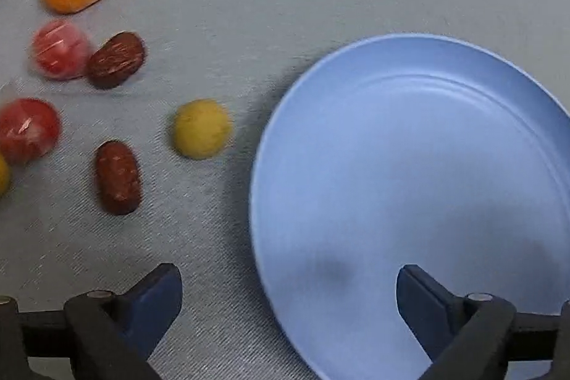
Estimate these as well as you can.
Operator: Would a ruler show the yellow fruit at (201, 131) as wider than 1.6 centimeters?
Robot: Yep.
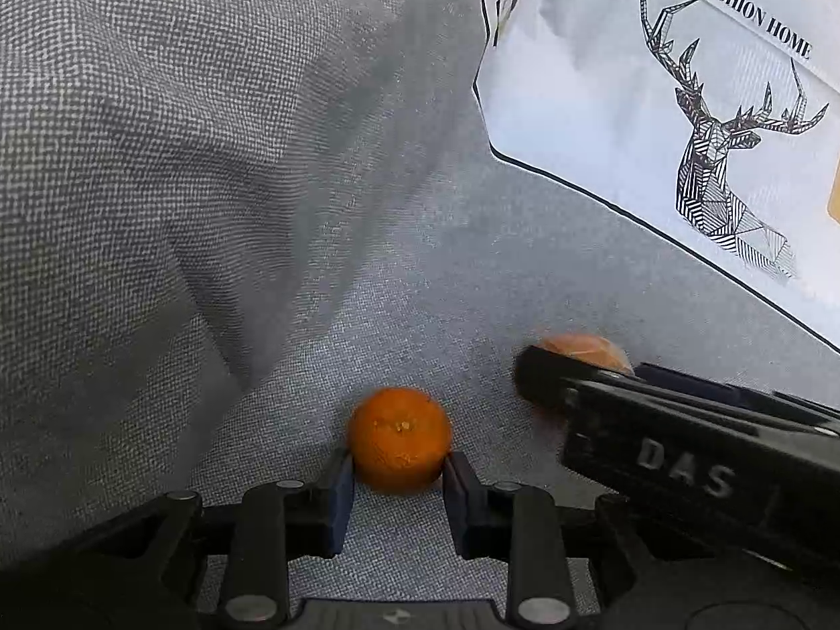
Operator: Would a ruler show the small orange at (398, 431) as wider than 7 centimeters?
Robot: Nope.
